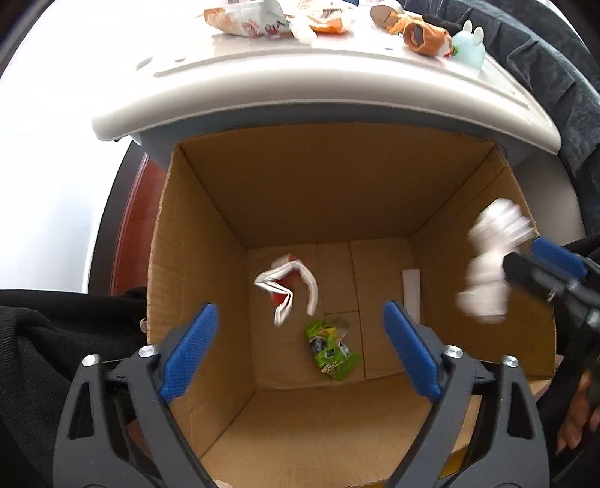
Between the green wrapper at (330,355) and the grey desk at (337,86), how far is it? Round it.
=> 37 cm
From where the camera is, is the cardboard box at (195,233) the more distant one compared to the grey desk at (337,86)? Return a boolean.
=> true
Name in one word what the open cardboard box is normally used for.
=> Storage
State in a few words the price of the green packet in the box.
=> Can't tell from the photo
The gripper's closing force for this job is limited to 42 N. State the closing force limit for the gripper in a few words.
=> 42 N
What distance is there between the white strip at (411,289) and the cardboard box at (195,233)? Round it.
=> 41 cm
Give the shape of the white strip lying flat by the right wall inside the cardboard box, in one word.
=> Rectangular
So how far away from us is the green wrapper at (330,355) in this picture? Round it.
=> 35 cm
